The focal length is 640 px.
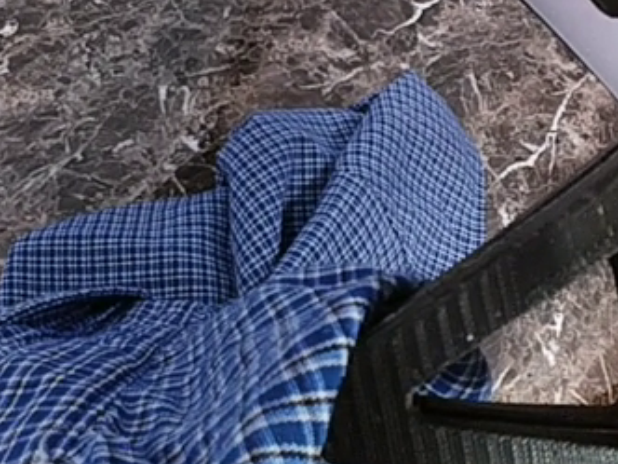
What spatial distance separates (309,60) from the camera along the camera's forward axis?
0.487 m

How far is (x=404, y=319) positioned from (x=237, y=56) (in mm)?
408

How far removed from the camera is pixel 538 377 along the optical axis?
437 mm

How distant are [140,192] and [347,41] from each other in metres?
0.219

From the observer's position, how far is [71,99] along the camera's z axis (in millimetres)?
410

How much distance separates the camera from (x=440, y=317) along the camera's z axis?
0.296ft

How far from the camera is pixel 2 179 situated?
37.3 cm

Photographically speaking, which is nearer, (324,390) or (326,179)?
(324,390)

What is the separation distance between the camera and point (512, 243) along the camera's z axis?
0.087 metres

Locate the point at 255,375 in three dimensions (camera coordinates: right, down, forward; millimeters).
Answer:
(-8, 21, 93)

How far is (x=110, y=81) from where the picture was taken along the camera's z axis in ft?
1.396

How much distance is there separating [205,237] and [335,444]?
0.243m

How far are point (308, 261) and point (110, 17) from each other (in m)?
0.262

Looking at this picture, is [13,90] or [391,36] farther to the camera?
[391,36]

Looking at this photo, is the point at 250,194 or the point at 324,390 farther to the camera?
the point at 250,194

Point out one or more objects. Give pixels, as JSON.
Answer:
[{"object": "garment", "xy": [183, 354]}]

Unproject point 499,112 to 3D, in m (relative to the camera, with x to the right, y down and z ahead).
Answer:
(0.166, -0.099, 0.529)

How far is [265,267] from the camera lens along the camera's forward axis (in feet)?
1.027
